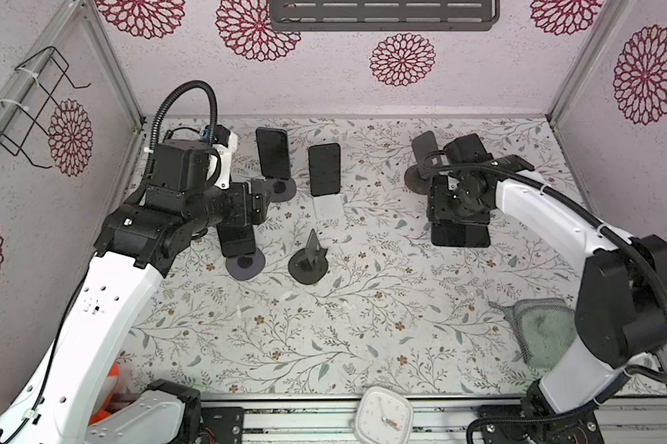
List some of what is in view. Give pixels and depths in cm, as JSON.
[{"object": "black phone on white stand", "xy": [326, 156], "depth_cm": 95.2}, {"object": "purple grey round stand front", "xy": [248, 265], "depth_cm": 95.6}, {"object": "grey round stand back", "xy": [275, 189], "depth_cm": 106.5}, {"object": "black phone", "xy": [275, 156], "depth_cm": 99.6}, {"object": "dark grey round stand", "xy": [309, 264], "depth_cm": 88.0}]
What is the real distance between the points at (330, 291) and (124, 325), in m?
0.521
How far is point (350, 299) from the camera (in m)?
0.907
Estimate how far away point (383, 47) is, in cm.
112.4
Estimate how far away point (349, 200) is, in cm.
106.8
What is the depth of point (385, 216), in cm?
103.8
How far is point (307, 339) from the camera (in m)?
0.858
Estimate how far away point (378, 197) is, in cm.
107.4
